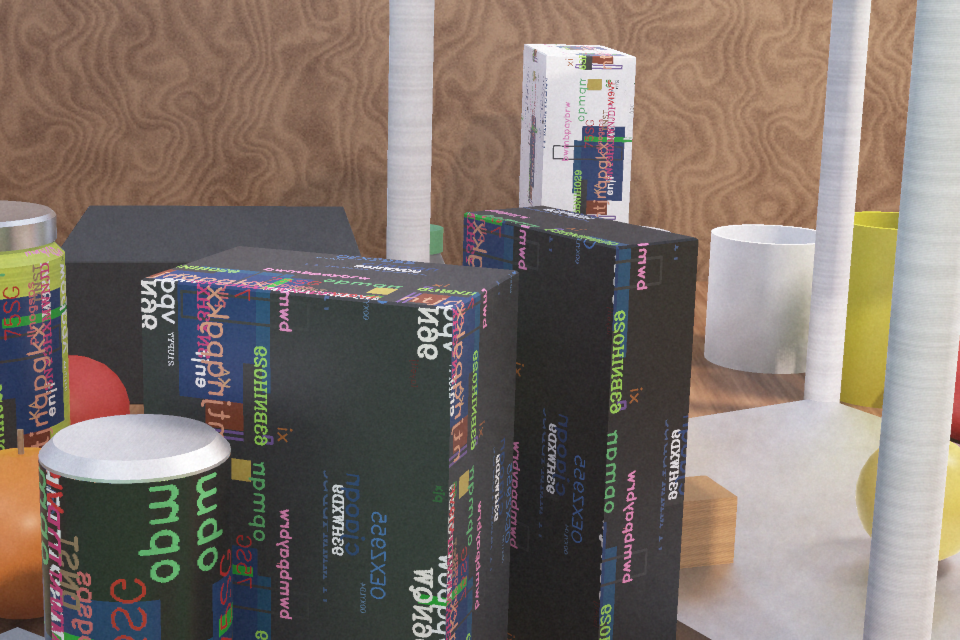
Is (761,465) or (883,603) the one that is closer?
(883,603)

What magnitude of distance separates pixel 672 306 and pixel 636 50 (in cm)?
81.7

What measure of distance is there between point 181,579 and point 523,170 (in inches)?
31.34

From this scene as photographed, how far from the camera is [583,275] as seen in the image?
55.5 centimetres

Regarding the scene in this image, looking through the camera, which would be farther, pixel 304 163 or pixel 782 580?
pixel 304 163

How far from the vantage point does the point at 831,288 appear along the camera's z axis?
3.099ft

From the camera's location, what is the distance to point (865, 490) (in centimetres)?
69.0

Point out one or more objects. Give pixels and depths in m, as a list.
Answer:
- box [595, 419]: 0.559 m

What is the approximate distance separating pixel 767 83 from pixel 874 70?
3.64 inches

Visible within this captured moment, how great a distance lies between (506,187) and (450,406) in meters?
0.93

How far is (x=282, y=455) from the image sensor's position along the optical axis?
1.548ft

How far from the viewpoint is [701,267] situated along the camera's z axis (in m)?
1.39

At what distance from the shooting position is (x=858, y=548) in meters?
0.71

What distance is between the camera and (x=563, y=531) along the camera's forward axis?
580mm

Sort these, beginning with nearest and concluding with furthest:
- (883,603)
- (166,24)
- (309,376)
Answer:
(309,376), (883,603), (166,24)

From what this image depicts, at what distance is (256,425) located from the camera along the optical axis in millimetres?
473

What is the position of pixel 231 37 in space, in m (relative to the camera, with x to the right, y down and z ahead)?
(-0.213, -0.242, 1.340)

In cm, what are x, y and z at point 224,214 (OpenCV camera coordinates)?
(-18.3, -7.6, 112.2)
